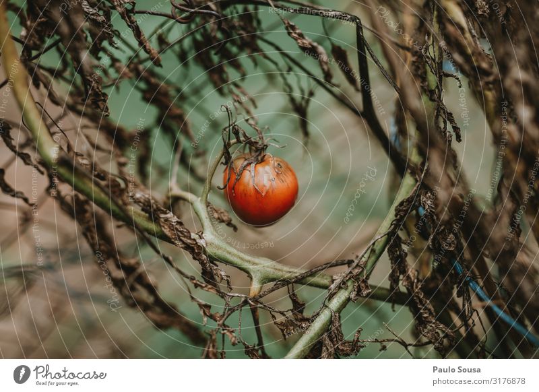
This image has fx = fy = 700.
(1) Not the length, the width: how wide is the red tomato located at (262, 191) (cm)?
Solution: 5.8
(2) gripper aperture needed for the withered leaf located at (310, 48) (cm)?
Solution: 1.2
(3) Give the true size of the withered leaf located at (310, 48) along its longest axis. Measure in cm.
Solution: 6.5
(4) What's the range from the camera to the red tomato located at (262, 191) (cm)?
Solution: 54.6
